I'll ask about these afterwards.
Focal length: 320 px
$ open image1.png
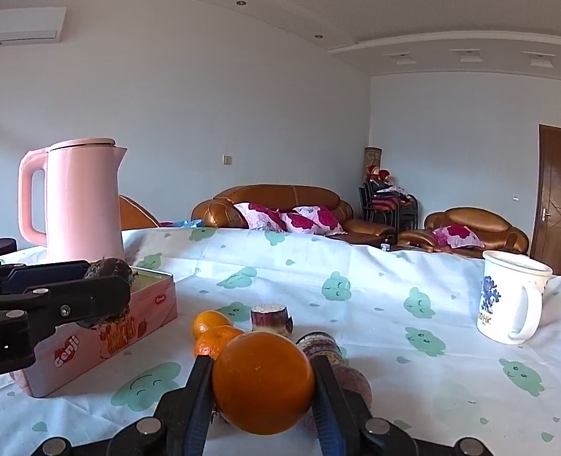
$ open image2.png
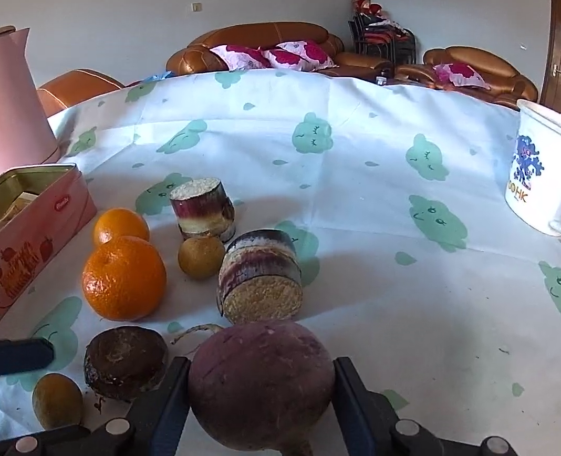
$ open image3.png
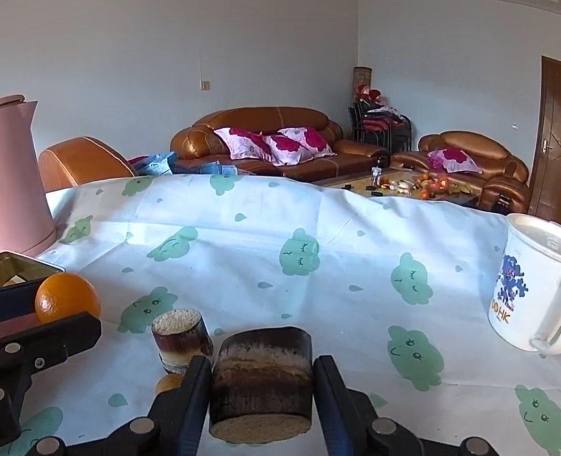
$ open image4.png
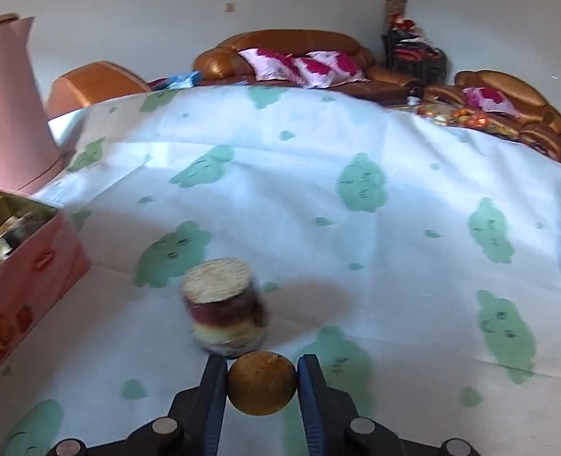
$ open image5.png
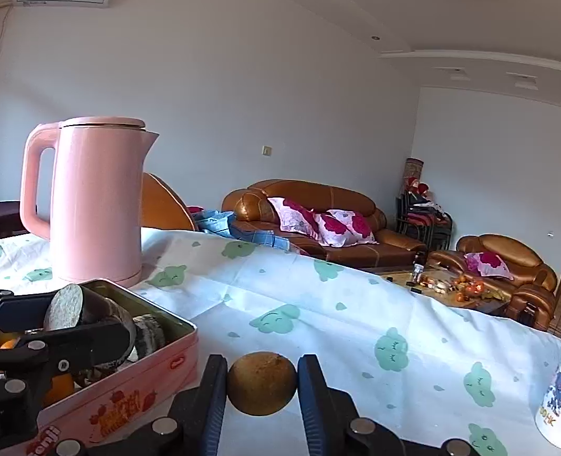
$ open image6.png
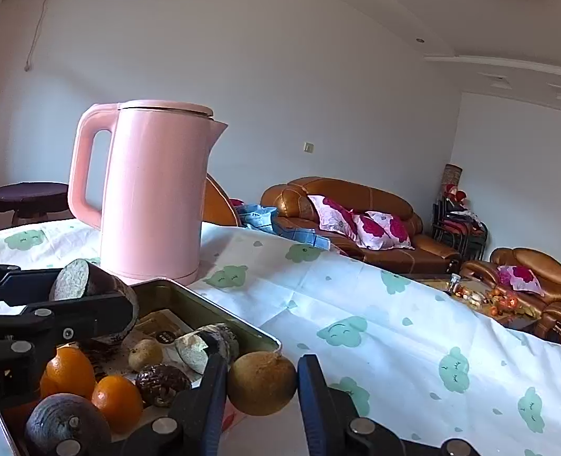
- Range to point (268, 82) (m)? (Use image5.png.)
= 2.89
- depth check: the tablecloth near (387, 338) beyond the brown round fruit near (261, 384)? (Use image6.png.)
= Yes.
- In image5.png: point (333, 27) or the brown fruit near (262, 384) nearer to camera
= brown fruit near (262, 384)
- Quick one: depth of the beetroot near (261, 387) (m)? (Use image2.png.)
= 0.08
